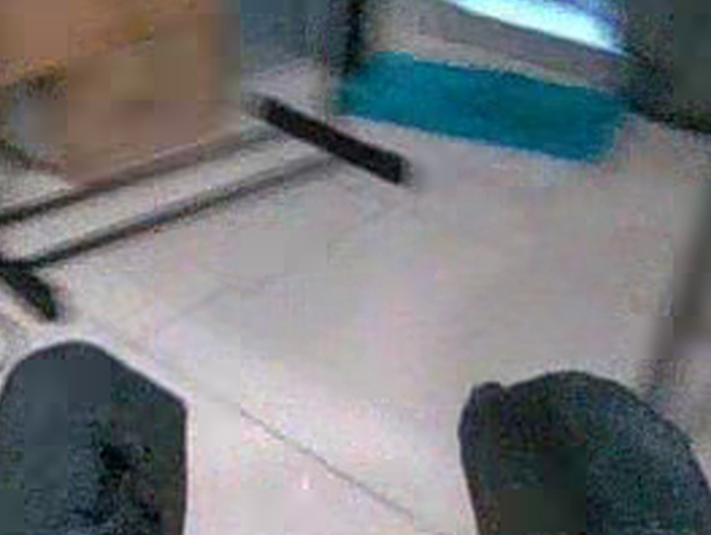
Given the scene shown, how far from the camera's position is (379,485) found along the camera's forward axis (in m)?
1.150

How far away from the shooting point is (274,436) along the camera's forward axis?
1207mm

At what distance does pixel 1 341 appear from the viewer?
51.93 inches

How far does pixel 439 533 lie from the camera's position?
1095 millimetres

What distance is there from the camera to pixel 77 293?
1.423 meters
